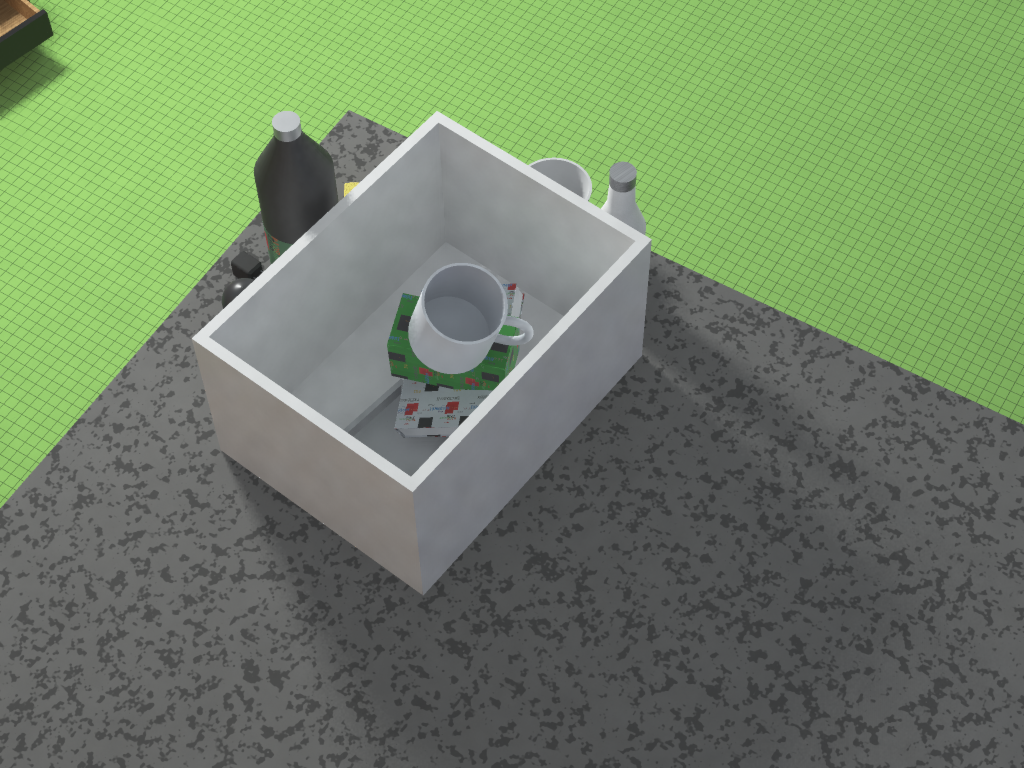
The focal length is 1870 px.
depth to the plug at <246, 266> = 2.24m.
range to the mug at <461, 319> = 2.04m.
the spot at pixel <681, 75> distance from lens = 3.65m.
more distant: the spot at pixel <215, 240> or the spot at pixel <328, 599> = The spot at pixel <215, 240>.
farther from viewpoint the spot at pixel <626, 372> vs the spot at pixel <408, 119> = The spot at pixel <408, 119>.
